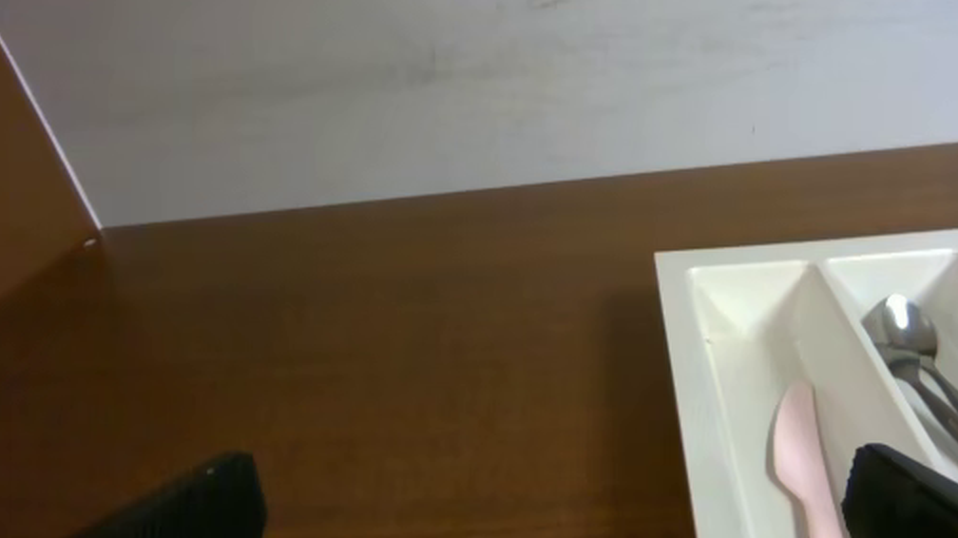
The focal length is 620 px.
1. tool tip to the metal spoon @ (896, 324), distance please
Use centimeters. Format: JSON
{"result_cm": 32.1}
